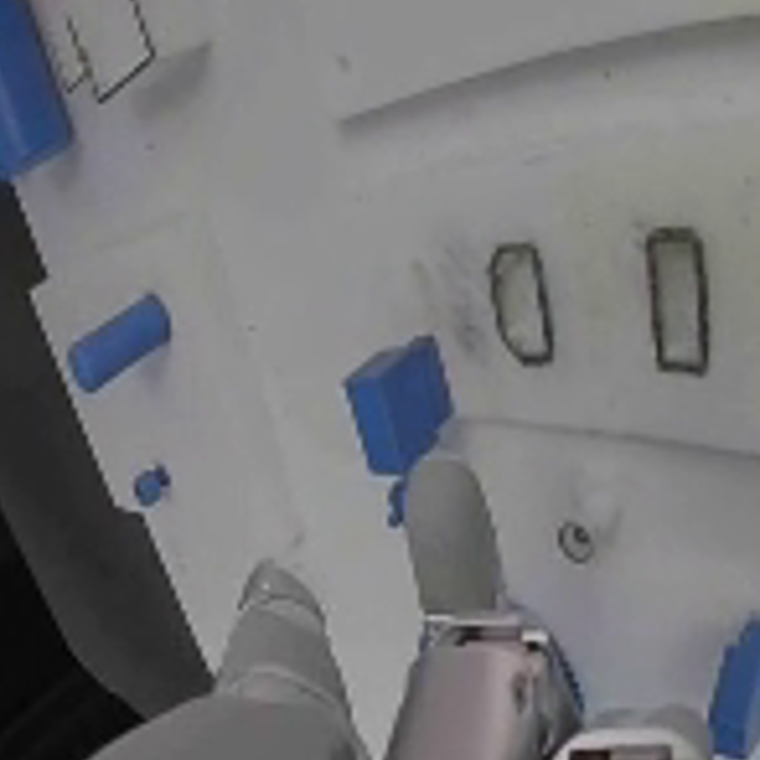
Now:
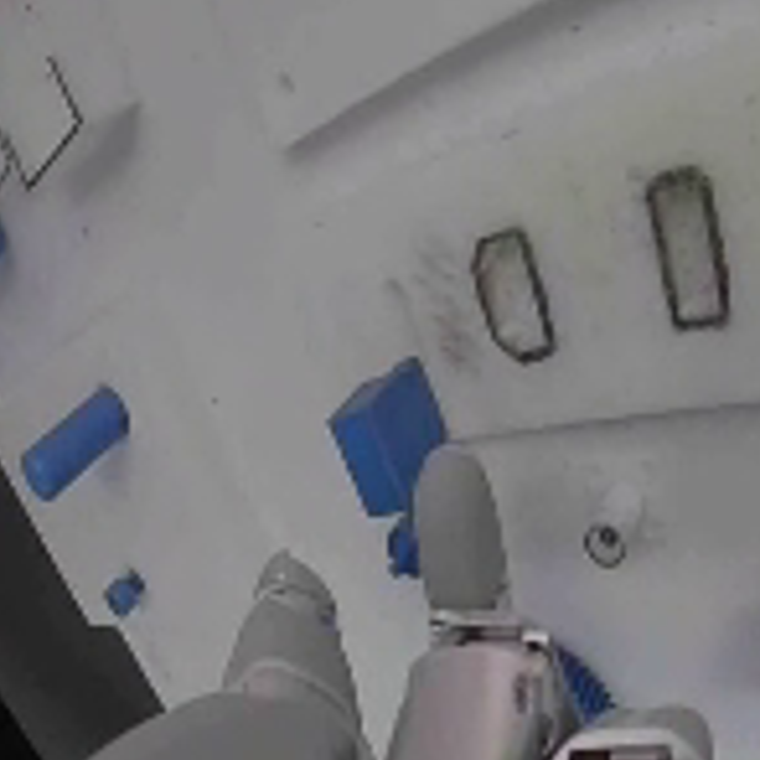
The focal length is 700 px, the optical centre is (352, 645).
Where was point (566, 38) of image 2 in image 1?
[596, 82]
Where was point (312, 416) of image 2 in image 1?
[334, 369]
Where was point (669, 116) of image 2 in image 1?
[676, 178]
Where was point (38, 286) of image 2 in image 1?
[100, 187]
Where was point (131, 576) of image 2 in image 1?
[159, 471]
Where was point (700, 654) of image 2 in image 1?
[655, 665]
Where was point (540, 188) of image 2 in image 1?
[555, 215]
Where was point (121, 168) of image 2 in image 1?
[188, 100]
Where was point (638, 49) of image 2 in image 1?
[659, 106]
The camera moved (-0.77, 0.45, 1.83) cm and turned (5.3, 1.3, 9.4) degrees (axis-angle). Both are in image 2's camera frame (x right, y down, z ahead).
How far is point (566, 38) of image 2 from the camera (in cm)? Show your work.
Same point in image 1: (596, 82)
Lens distortion: too large to triangulate
Depth by eye ≈ 10.3 cm
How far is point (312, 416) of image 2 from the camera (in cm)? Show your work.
Same point in image 1: (334, 369)
Lens distortion: too large to triangulate
Depth by eye ≈ 18.8 cm
